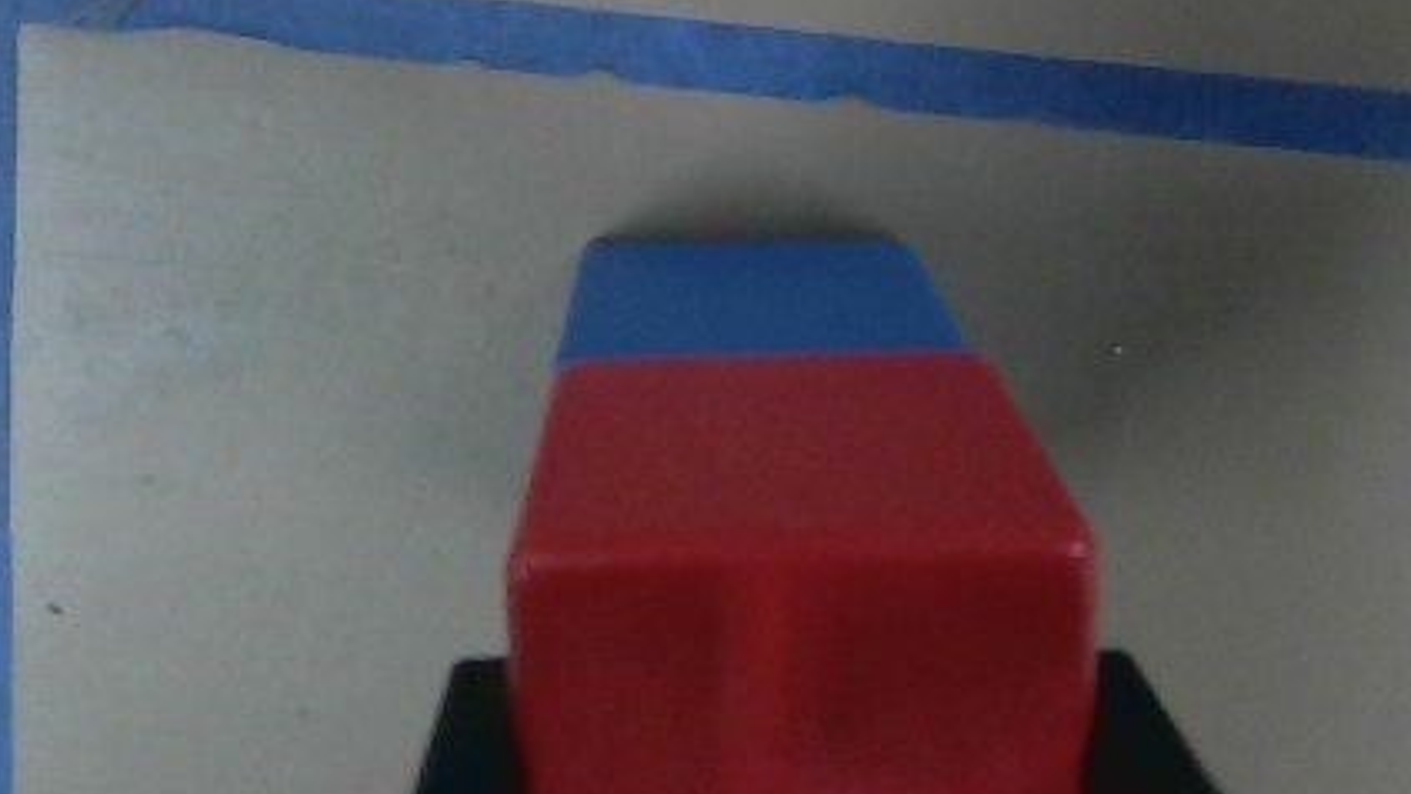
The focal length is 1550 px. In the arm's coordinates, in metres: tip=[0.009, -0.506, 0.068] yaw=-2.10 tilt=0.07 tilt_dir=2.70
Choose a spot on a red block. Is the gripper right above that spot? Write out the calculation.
Red block: pixel (798, 622)
Where the gripper would land: (789, 743)
Error right in the image: about -0.001 m
Error up in the image: about 0.025 m
Image right, in the arm's axes = (cos(yaw), sin(yaw)) = (cos(-2.10), sin(-2.10)) = (-0.505, -0.863)
Image up, in the arm's axes = (-sin(yaw), cos(yaw)) = (0.863, -0.505)
Move = error right * image right + error up * image up = -0.001 * (-0.505, -0.863) + 0.025 * (0.863, -0.505) = (0.022, -0.012) m
Goal = tip + move = (0.009, -0.506) + (0.022, -0.012) = (0.031, -0.518) m
Distance to move = sqrt(0.022^2 + (-0.012)^2) = 0.025 m
Lined up (within 0.02 m)? 0.025 >= 0.02, so no
